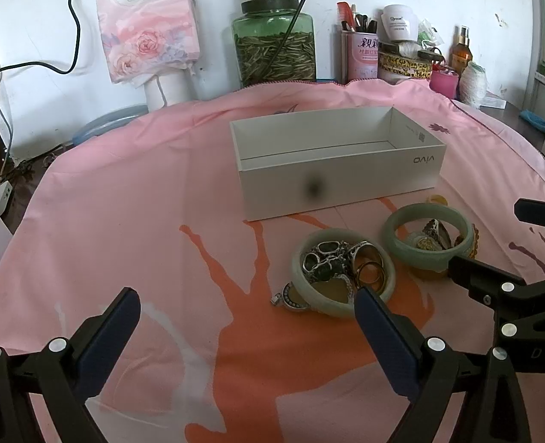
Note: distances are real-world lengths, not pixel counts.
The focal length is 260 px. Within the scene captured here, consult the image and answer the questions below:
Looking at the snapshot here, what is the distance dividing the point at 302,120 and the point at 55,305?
0.28 m

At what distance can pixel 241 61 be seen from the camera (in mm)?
333

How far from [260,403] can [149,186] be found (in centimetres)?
22.4

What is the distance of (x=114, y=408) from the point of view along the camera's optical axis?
0.331 ft

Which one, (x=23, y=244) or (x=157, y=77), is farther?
(x=157, y=77)

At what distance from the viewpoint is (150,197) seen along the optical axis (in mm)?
236

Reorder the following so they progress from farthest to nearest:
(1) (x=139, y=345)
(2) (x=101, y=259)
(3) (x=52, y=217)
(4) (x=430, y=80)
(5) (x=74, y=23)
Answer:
(4) (x=430, y=80)
(5) (x=74, y=23)
(3) (x=52, y=217)
(2) (x=101, y=259)
(1) (x=139, y=345)

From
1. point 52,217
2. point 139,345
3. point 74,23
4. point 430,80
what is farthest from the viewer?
point 430,80

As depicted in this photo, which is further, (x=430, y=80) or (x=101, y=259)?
(x=430, y=80)

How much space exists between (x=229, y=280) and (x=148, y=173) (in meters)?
0.17

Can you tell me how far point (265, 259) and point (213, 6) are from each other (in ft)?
1.31

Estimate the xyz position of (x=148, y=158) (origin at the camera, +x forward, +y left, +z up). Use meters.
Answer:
(0.287, 0.149, 0.076)

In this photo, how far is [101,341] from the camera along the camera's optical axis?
2.63 inches

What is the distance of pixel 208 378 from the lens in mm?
121

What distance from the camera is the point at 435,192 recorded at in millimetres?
218

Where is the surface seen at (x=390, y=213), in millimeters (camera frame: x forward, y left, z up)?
(203, -98, 6)

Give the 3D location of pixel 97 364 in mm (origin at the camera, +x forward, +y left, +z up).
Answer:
(61, 54, -46)

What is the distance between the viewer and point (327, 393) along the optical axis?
0.369 feet

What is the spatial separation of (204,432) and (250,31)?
16.50 inches

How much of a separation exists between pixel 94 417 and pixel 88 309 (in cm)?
8.1

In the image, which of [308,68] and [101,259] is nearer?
[101,259]

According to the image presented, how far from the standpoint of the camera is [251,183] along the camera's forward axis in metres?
0.18

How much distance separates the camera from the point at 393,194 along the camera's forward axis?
218 millimetres
